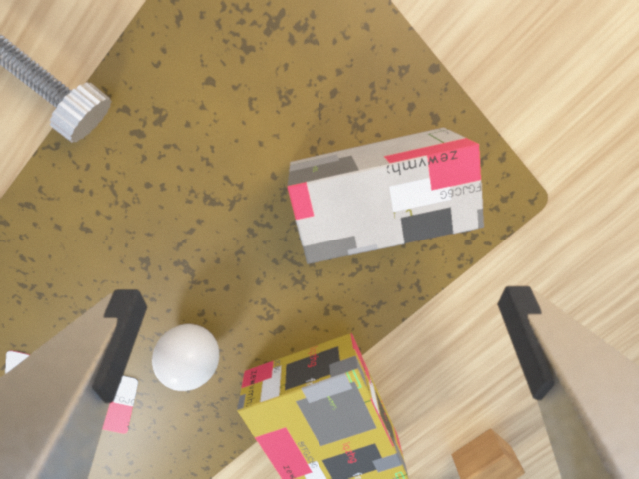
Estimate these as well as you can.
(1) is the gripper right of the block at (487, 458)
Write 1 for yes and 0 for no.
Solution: 0
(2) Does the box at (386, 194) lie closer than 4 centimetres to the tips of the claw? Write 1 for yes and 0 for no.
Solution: 0
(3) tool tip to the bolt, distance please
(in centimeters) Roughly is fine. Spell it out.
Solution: Sixteen centimetres
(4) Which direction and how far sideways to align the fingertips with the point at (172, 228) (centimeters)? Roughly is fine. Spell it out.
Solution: Nine centimetres to the left
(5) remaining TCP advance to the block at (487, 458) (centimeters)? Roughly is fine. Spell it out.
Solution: Four centimetres
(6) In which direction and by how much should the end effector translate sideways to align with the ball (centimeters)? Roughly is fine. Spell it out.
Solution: Eight centimetres to the left
